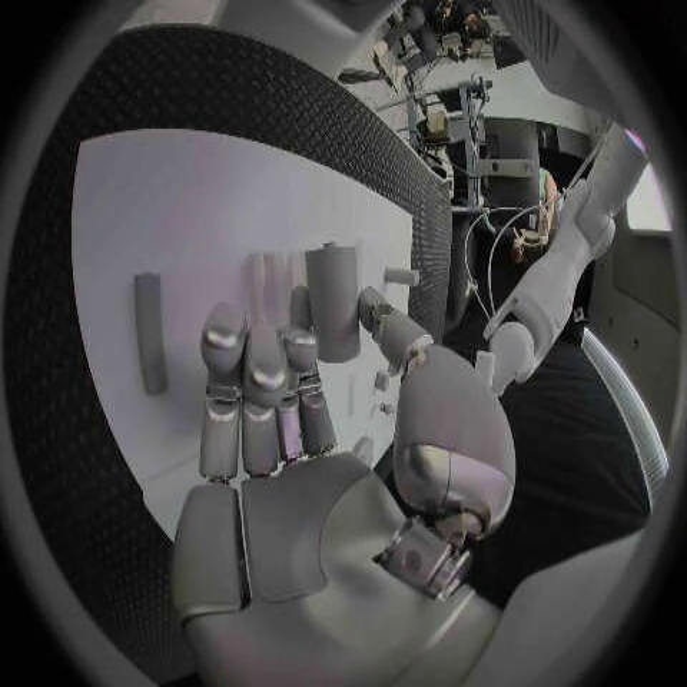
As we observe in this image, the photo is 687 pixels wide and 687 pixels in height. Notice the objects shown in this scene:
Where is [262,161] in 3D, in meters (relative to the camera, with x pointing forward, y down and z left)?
(0.107, -0.103, 0.054)

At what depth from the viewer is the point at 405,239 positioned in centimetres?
28.1

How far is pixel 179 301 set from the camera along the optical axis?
0.089 m

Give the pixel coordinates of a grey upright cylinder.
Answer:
[331,296]

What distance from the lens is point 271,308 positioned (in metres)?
0.134

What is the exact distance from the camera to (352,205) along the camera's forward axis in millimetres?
180

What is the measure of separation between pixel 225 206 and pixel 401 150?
11.32 inches

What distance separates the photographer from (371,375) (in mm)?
269

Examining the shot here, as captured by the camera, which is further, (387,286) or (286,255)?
(387,286)

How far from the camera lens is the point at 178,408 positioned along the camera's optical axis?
0.095 meters

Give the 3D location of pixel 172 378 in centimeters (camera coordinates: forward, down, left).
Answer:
(9.1, 1.8, 10.2)

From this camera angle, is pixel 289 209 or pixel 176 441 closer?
pixel 176 441

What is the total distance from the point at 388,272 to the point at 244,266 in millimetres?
172

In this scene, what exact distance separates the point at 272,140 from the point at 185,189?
7.3cm

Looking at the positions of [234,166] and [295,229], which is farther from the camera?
[295,229]

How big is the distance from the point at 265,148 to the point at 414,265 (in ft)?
0.953

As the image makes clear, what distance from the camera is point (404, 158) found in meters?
0.251

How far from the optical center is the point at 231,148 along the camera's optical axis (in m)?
0.089
